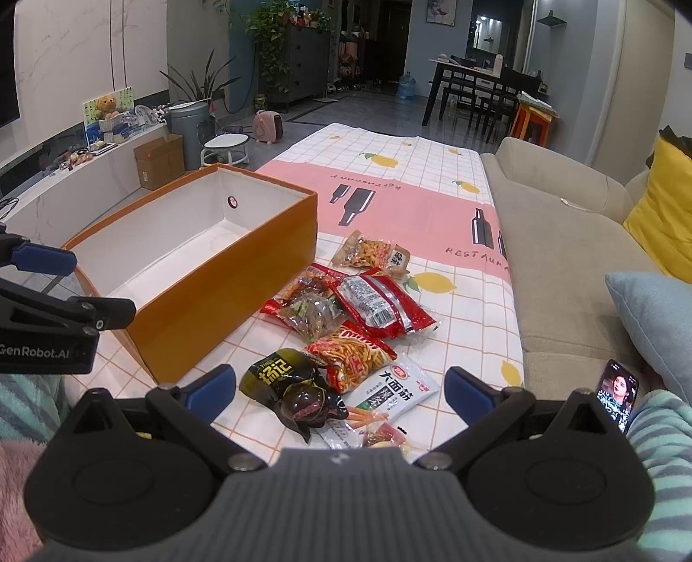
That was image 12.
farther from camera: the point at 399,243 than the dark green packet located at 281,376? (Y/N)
Y
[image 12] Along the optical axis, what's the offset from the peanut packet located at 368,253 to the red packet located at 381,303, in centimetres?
-10.8 cm
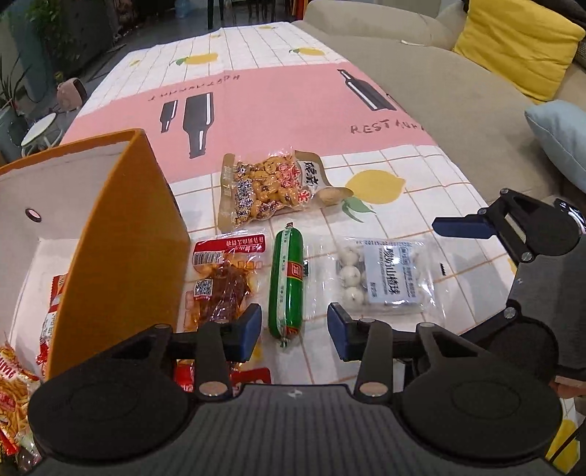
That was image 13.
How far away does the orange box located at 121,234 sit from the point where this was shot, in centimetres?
11.3 cm
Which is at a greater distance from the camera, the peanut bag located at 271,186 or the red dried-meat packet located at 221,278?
The peanut bag
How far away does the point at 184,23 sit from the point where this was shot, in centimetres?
252.5 cm
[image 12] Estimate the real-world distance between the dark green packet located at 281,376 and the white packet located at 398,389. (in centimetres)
12.2 cm
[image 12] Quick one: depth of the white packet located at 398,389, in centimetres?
32.4 cm
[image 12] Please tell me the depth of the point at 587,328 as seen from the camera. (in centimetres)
42.3 cm
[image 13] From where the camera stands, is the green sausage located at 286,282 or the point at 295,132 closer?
The green sausage located at 286,282
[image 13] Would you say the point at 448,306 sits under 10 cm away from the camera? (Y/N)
N
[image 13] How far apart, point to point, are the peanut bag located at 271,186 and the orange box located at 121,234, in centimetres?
13.7 cm
